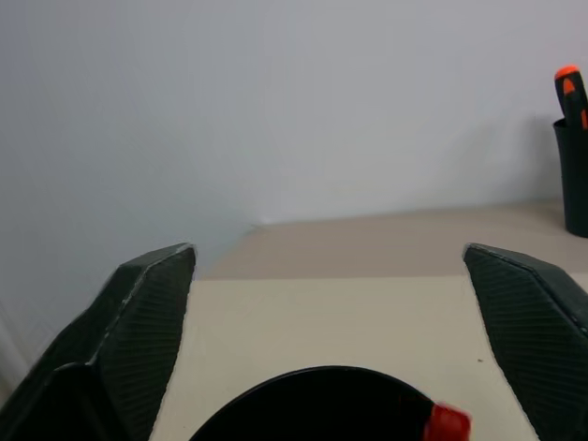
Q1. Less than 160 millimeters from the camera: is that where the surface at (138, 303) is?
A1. Yes.

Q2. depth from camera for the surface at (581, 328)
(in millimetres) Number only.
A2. 60

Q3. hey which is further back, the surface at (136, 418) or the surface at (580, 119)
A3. surface at (580, 119)

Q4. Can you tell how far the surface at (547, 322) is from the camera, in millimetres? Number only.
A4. 66

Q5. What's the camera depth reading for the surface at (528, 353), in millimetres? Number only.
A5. 72

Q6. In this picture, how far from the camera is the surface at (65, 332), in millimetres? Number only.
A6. 61

